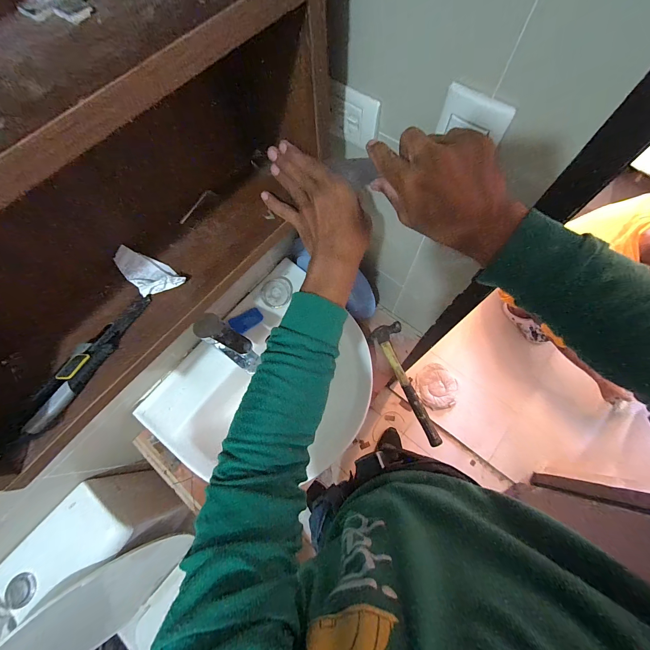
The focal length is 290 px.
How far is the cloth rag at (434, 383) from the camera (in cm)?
137.2
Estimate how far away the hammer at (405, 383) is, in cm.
69.1
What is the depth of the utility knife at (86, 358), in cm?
32.2
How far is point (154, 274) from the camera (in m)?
0.350
